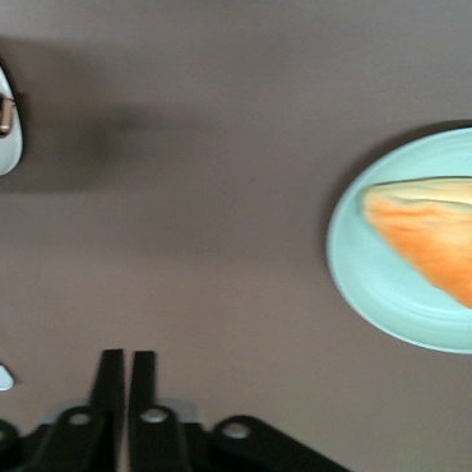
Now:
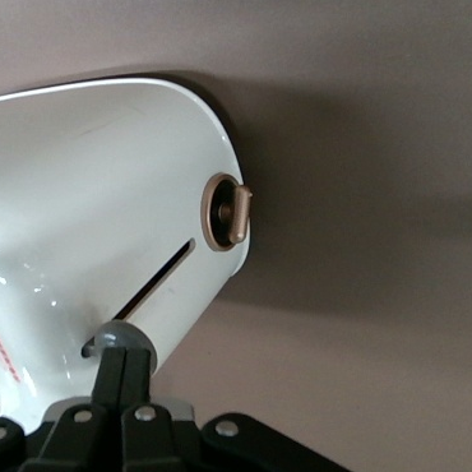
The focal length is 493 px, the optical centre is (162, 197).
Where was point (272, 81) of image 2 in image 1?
[27, 38]
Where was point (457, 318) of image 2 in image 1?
[140, 179]
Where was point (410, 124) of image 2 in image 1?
[99, 63]
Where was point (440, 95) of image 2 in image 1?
[110, 46]
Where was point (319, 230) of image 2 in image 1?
[64, 132]
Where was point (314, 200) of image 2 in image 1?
[59, 113]
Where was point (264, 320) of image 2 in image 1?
[41, 203]
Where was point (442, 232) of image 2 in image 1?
[124, 127]
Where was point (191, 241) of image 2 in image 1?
out of view
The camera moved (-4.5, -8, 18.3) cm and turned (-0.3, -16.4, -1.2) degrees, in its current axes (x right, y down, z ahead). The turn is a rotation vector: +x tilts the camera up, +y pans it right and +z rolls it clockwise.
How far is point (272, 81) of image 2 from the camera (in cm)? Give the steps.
Match in image 1: (27, 38)
Lens distortion: small
With the camera's turn undone = (27, 38) rotated by (0.3, 16.4, 1.2) degrees = (174, 39)
Parallax in x = 174 - 272 = -98 px
Pixels from centre = 174 - 162 = 12 px
Depth = (focal length * move right - pixels from centre * move ahead) / parallax = (493 * (-4.5) - 12 * 18.3) / (-98) = (-2218.5 - 219.6) / (-98) = -2438.1 / (-98) = 24.9 cm
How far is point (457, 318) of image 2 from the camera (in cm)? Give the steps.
Match in image 1: (140, 179)
Lens distortion: small
With the camera's turn undone = (140, 179) rotated by (0.3, 16.4, 1.2) degrees = (284, 177)
Parallax in x = 284 - 457 = -173 px
Pixels from centre = 284 - 162 = 122 px
Depth = (focal length * move right - pixels from centre * move ahead) / parallax = (493 * (-4.5) - 122 * 18.3) / (-173) = (-2218.5 - 2232.6) / (-173) = -4451.1 / (-173) = 25.7 cm
